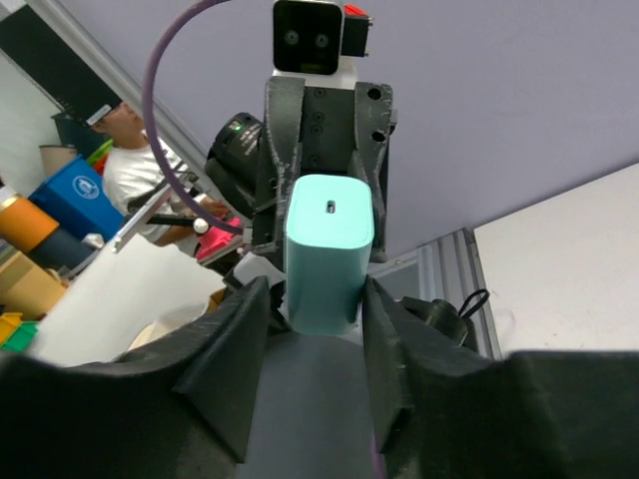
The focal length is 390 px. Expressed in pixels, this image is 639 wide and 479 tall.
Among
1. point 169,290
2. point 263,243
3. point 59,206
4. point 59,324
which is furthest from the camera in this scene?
point 59,206

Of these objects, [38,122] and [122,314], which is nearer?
[122,314]

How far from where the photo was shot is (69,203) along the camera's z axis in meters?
2.181

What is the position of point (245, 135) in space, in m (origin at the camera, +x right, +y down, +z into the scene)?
(-0.062, -0.077, 0.297)

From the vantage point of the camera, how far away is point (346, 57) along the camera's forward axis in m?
0.246

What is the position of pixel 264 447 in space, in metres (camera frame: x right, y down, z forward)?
(-0.101, 0.334, 0.617)

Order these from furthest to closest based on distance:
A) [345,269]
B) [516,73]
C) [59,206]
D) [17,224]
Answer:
[59,206] → [17,224] → [516,73] → [345,269]

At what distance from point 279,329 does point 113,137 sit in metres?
1.048

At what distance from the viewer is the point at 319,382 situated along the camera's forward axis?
0.644 meters

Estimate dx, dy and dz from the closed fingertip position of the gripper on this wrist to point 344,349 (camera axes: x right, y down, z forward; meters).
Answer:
(0.035, 0.172, 0.514)

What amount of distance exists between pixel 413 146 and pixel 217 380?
1.891 ft

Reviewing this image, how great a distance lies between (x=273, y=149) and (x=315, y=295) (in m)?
0.083

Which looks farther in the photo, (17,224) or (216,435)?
(17,224)

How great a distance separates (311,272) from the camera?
4.79 inches

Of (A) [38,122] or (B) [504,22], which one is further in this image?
(A) [38,122]

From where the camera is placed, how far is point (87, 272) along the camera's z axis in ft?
7.224

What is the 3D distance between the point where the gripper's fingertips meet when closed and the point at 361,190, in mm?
41

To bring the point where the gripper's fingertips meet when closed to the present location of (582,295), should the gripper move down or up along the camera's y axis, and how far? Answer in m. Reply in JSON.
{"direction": "down", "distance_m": 0.054}

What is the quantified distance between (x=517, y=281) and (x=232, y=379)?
54.4 centimetres

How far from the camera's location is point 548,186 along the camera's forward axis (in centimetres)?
61.8

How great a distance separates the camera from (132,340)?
1438 millimetres

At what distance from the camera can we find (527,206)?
0.644m

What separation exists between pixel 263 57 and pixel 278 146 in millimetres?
423

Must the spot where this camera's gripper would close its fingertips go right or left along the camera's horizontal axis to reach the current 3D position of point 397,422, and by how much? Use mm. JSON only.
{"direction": "right", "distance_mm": 17}

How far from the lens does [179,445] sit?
65 mm

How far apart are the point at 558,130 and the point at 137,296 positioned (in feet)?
5.526

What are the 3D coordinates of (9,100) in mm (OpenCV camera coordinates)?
(-1791, -772, 2185)
